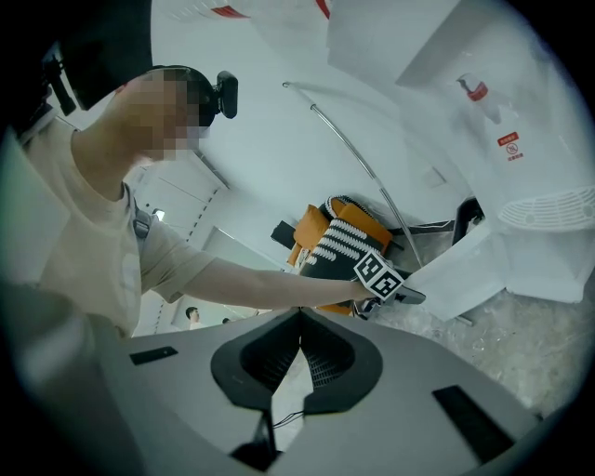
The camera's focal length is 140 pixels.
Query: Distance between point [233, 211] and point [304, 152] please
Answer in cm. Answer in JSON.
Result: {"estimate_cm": 285.2}
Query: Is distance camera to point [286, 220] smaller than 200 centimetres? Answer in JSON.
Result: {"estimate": false}
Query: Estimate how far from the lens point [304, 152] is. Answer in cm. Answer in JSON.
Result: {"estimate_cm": 76.5}
